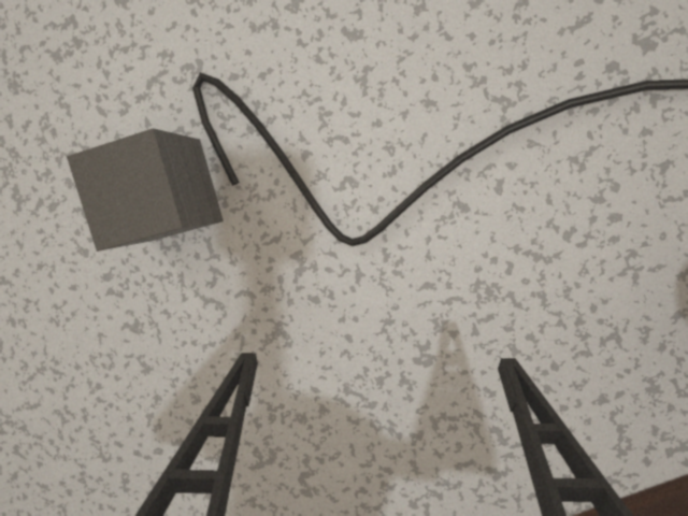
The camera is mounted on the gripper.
Would you say the block located at <144, 188> sits under 81 mm away from the camera?
no

Say how far the surface at <406, 393> is from the surface at <65, 325>. Measure in millimeters. Leave out the unit.
165

how far apart the surface at <292, 458> and the block located at <144, 188>
Measure in millimeters. Leave out the unit.
135

What's the distance from my viewpoint to the surface at <292, 458>, in millimeters? Leave out the unit.
213

Of the surface at <160, 416> and the surface at <639, 412>, which is a longer way from the camera?
surface at <160, 416>

The surface at <559, 347> and the surface at <65, 325>: which of them is farther from the lens?
surface at <65, 325>

Work out how far the surface at <401, 426> is from the camera's viewpoint. Measure in millimeters. Leave out the unit.
202

